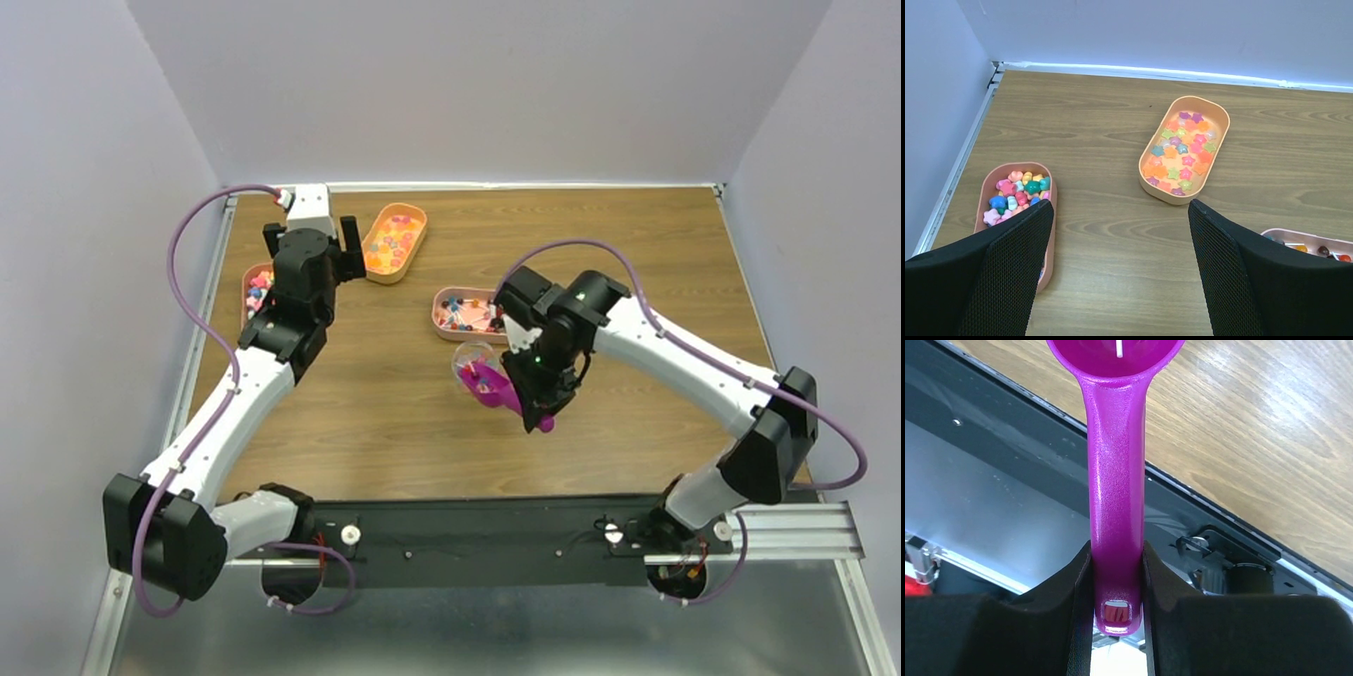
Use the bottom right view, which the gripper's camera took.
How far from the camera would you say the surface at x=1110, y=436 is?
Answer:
103 mm.
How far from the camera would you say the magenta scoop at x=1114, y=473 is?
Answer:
107 mm.
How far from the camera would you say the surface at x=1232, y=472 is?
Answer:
283 mm.
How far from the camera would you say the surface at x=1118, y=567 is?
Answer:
118 mm.
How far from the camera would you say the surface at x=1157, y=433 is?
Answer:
273 mm.
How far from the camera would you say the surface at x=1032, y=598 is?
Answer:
75 mm.
